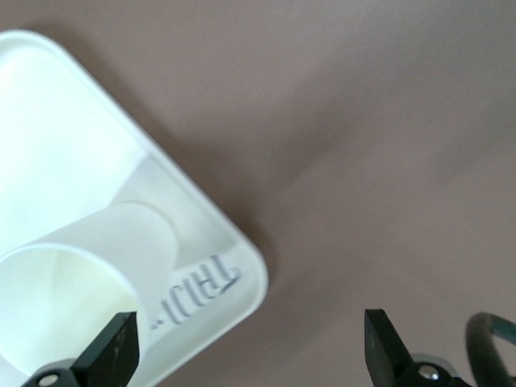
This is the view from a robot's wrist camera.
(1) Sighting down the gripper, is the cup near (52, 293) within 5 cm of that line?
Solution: no
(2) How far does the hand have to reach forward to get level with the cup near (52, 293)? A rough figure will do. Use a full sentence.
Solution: In the gripper's forward direction, the gap from the tips to the cup near (52, 293) measures 3 cm.
